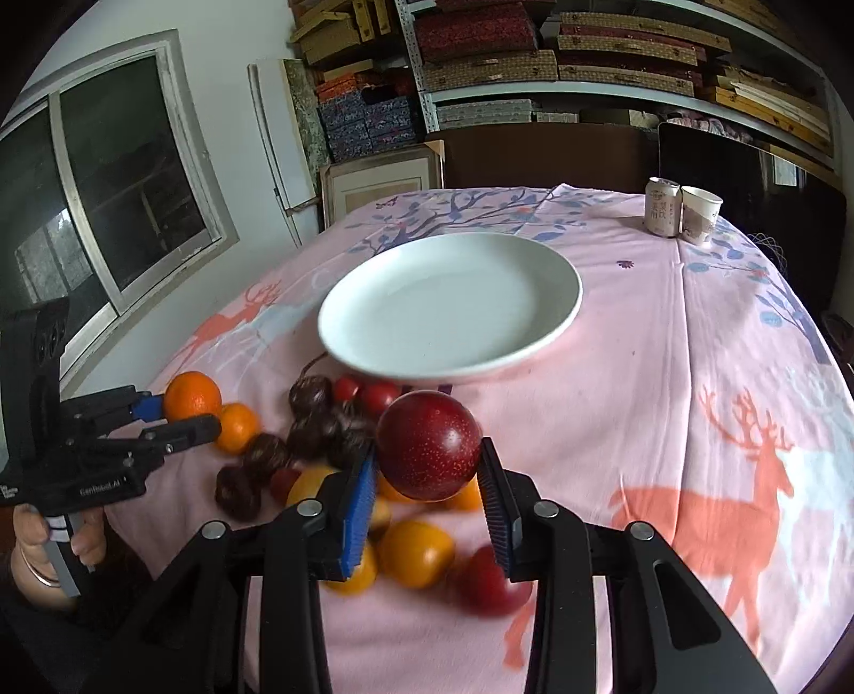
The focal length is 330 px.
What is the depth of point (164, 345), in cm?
95.5
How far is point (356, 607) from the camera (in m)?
0.139
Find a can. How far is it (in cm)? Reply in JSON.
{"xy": [662, 207], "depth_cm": 37.1}
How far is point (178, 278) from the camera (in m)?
0.997
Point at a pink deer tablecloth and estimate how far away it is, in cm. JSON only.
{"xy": [694, 373], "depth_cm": 20.7}
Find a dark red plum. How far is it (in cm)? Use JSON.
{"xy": [429, 444], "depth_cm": 9.4}
